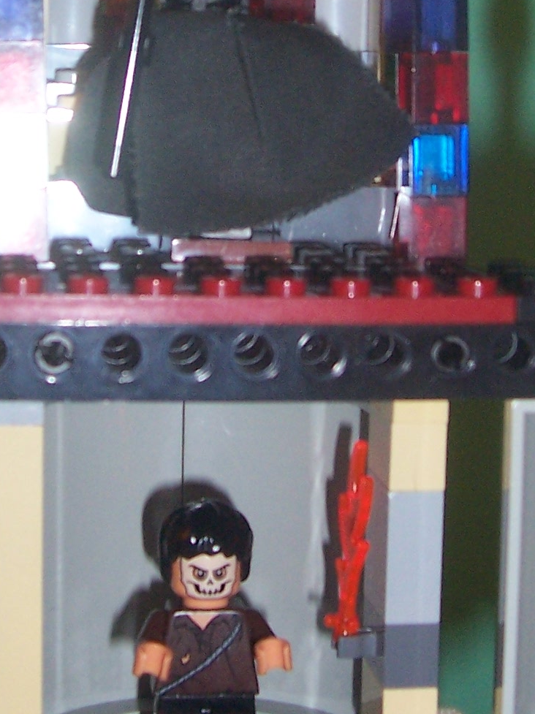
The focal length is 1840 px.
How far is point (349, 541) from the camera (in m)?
0.258
